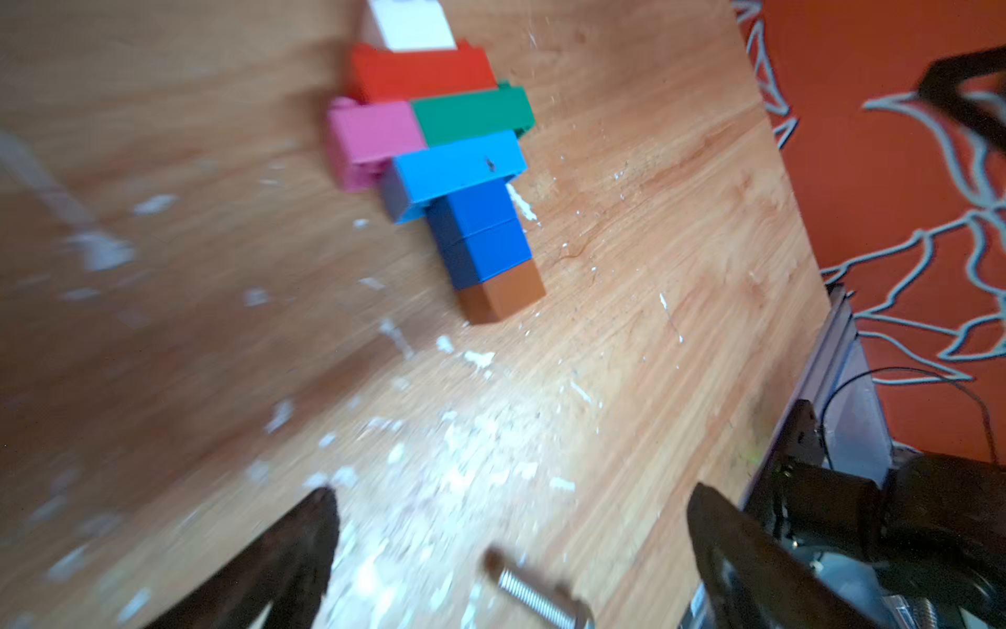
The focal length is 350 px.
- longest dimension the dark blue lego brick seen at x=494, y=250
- 4.1 cm, roughly.
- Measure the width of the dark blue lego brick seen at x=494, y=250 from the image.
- 2.0 cm
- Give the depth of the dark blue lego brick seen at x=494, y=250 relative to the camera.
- Approximately 16.5 cm.
